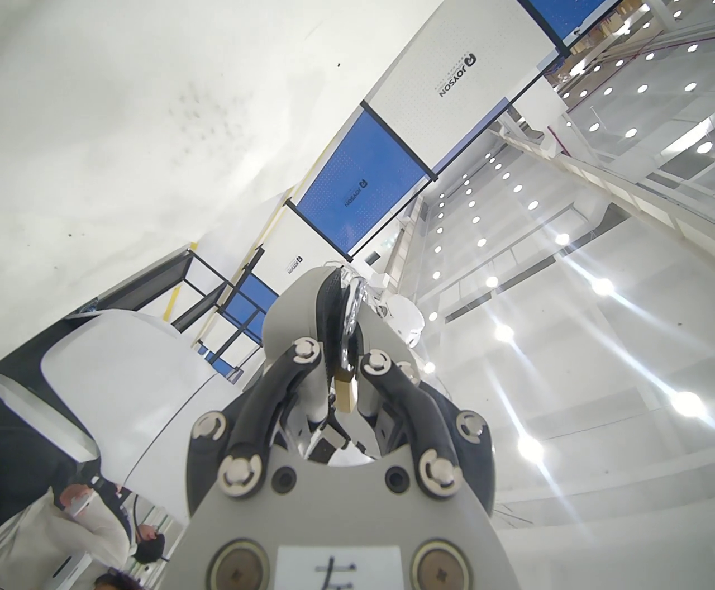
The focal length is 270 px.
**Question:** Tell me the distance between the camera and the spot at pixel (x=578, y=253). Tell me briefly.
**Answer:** Estimated at 733 cm.

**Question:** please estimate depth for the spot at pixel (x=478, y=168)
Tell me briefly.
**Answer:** Depth: 1065 cm.

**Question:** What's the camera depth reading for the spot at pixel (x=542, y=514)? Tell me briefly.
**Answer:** Around 565 cm.

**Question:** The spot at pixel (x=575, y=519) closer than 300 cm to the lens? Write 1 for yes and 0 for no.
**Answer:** 0

